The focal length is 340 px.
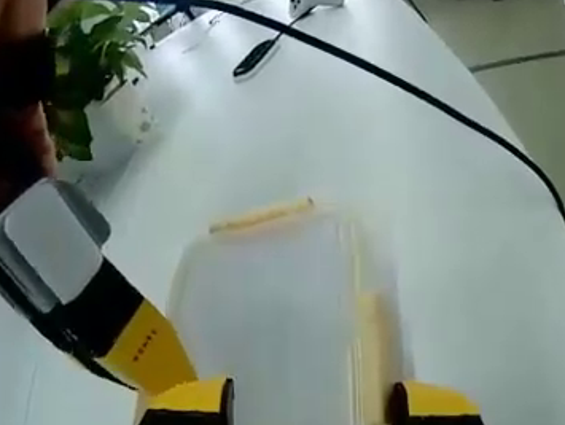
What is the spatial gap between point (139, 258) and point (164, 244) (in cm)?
3.9

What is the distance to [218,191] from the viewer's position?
13.70 inches

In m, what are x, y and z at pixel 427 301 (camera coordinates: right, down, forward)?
(0.084, 0.052, 0.179)

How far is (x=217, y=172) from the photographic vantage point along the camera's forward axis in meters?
0.37

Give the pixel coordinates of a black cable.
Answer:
(405, 85)

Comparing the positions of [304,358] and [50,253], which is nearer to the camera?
[50,253]

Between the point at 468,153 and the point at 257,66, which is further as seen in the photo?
the point at 257,66

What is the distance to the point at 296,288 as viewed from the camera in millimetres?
218

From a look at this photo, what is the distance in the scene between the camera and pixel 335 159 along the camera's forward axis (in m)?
0.29

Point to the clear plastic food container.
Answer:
(285, 358)

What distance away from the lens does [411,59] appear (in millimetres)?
348

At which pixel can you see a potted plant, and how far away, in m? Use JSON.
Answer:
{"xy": [97, 56], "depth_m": 0.441}

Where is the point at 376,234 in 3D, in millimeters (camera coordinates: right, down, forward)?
(64, 15, 225)

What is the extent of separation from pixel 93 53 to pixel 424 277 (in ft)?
1.78

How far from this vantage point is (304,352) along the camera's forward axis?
18.4cm

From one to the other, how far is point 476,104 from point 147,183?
1.373 ft

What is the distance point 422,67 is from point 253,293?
0.30 meters

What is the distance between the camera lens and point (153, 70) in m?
1.04

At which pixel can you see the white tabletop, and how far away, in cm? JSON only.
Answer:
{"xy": [448, 215], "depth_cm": 20.7}

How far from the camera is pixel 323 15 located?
0.59 metres
